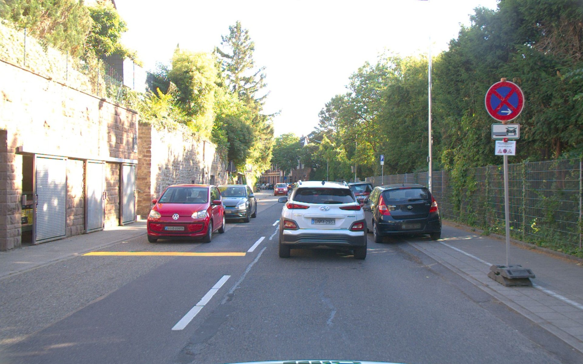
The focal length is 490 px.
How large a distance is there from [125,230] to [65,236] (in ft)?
8.70

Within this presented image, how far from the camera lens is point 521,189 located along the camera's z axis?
12532 mm

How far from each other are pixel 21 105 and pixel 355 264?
8083 millimetres

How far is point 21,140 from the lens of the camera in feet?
35.8

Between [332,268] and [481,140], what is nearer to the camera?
[332,268]

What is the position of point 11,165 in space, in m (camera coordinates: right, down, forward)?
(-6.14, -0.28, 10.56)

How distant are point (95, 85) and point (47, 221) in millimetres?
7183

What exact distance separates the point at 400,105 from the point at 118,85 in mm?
16034

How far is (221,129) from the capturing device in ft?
123

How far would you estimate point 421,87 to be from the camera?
2650 centimetres

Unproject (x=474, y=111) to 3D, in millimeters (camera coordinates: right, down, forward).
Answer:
(5498, -1994, 15152)

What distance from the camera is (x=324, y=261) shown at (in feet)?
31.4

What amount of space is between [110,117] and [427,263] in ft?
36.5

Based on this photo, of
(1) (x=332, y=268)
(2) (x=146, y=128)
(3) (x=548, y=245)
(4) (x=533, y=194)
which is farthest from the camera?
(2) (x=146, y=128)

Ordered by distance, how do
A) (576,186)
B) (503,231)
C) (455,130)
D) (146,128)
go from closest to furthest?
(576,186), (503,231), (455,130), (146,128)

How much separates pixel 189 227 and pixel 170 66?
15.5m

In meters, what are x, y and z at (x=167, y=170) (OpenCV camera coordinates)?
(-5.67, -0.34, 21.50)

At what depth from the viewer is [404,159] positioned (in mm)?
29072

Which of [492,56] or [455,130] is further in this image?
[455,130]

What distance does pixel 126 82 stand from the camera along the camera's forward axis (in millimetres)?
20531

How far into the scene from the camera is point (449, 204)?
18637mm

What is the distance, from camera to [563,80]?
1019cm

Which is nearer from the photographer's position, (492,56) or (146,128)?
(492,56)
